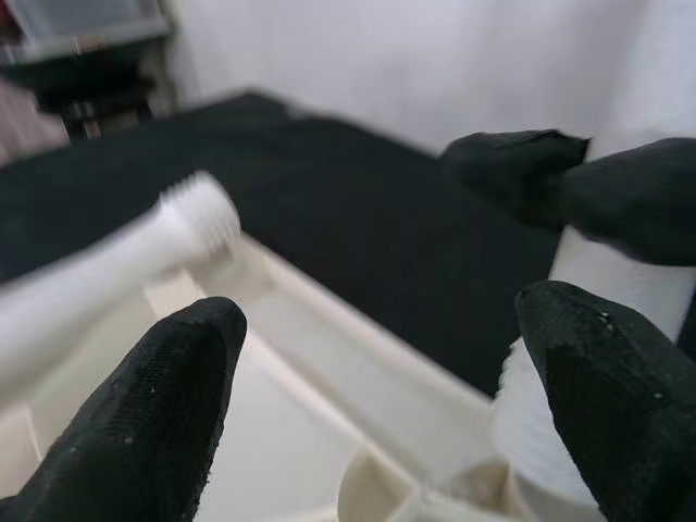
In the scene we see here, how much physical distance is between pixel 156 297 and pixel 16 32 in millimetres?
873

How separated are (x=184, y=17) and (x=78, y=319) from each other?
0.790 m

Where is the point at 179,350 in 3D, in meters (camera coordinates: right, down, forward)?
(-0.029, 0.015, 0.073)

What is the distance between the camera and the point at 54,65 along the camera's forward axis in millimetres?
898

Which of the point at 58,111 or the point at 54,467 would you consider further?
the point at 58,111

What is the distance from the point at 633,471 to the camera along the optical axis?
0.064m

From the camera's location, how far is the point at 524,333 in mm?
97

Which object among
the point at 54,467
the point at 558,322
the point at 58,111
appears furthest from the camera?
the point at 58,111

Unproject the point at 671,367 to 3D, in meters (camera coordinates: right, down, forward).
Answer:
(0.045, 0.015, 0.064)

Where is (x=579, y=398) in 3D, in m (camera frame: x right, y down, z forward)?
(0.038, 0.024, 0.076)

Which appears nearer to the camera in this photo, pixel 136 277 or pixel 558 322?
pixel 558 322

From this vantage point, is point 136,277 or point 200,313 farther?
point 136,277

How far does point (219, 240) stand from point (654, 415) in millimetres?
275

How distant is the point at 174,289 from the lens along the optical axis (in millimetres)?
289

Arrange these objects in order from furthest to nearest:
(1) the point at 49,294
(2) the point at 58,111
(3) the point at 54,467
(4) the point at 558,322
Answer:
(2) the point at 58,111 → (1) the point at 49,294 → (4) the point at 558,322 → (3) the point at 54,467

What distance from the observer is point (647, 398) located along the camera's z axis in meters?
0.062

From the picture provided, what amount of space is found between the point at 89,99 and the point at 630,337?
44.02 inches

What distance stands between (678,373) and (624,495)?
0.020 m

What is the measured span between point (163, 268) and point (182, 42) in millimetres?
794

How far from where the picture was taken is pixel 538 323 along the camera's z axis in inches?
3.57

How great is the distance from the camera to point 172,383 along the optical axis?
6.8cm

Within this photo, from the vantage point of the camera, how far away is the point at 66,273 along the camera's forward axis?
25.7 centimetres

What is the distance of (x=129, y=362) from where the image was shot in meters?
0.069
